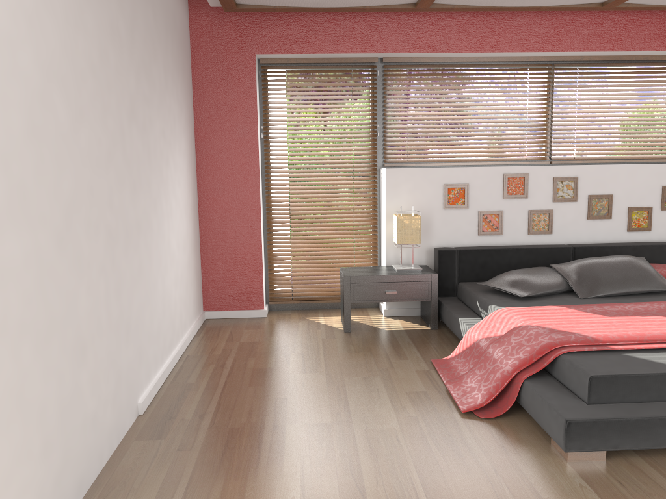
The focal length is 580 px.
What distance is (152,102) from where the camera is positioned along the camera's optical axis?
3288 millimetres

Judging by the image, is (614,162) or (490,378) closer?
(490,378)

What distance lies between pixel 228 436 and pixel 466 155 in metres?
3.21

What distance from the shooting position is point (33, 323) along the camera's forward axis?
1.79 meters

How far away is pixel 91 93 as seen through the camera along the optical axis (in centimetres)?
233

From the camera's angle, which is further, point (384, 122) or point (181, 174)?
point (384, 122)

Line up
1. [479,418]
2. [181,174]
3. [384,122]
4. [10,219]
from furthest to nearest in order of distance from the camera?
[384,122]
[181,174]
[479,418]
[10,219]

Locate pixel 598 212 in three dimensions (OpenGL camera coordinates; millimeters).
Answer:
(2159, 299, -4699)

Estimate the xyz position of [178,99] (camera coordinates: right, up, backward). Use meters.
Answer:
(-1.07, 1.04, -3.99)

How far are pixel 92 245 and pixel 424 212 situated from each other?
2.89 meters

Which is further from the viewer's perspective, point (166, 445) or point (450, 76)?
point (450, 76)

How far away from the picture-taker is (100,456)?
7.66ft

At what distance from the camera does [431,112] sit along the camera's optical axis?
481cm

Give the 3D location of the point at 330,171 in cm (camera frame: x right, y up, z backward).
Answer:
(-2, 65, -481)

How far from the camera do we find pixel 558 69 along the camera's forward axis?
15.8 feet

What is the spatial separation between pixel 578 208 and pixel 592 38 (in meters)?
1.36

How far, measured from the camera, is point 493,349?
308 centimetres

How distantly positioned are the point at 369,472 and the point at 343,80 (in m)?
3.33

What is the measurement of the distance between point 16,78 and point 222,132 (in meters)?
2.87

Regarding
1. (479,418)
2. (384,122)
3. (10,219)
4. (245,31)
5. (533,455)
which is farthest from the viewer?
(384,122)

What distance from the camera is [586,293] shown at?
3.89 metres

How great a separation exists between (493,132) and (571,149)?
673mm

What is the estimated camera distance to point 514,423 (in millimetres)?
2706
